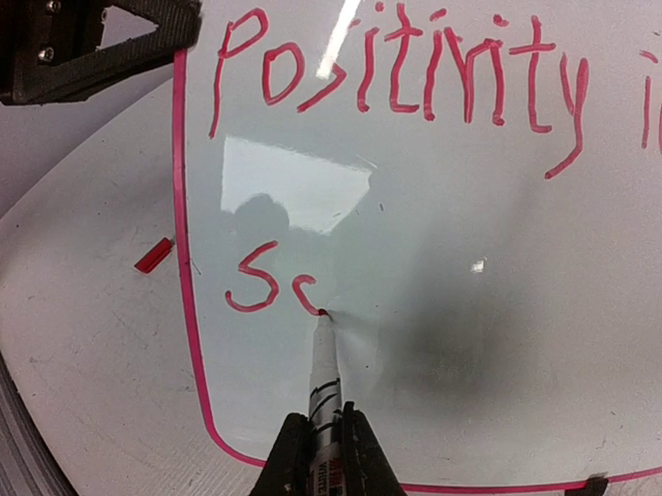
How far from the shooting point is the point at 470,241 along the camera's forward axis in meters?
0.119

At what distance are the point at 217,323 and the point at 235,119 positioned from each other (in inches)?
3.42

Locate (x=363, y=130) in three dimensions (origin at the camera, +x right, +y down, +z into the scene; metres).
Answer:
(0.013, -0.040, 0.117)

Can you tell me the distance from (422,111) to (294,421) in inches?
4.10

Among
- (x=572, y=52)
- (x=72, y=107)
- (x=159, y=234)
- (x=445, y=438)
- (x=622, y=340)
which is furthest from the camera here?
(x=72, y=107)

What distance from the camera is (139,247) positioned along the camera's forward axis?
0.329 metres

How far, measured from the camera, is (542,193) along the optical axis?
10.9cm

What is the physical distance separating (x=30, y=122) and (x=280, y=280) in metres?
0.592

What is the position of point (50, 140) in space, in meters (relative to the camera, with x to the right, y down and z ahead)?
(-0.471, -0.186, 0.468)

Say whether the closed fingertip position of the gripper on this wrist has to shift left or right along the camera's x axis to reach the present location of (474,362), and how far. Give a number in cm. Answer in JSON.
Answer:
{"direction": "right", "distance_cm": 5.9}

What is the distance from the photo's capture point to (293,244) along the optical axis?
0.437ft

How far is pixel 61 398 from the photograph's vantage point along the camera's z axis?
23.3 cm

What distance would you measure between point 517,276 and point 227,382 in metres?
0.136

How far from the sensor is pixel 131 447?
20.7 centimetres

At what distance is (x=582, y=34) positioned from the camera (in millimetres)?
89

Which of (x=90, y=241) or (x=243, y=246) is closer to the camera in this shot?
(x=243, y=246)

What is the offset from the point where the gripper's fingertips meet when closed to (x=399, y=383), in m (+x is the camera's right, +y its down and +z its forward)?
(0.029, 0.006, 0.046)

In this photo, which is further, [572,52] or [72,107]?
[72,107]

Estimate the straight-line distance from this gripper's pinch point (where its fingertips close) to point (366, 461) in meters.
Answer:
0.026

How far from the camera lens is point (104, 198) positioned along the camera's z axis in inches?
15.37

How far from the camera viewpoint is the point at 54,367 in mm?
252

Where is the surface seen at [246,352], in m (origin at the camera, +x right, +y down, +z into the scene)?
(-0.034, 0.047, 0.151)

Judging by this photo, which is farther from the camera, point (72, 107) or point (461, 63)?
point (72, 107)

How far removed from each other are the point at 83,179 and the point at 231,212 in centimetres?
43.9

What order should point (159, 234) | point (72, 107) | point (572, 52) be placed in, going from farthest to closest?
1. point (72, 107)
2. point (159, 234)
3. point (572, 52)

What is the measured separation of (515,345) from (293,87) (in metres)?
0.130

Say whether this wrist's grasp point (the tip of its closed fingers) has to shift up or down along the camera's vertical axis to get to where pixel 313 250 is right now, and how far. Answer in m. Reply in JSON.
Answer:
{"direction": "up", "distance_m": 0.050}
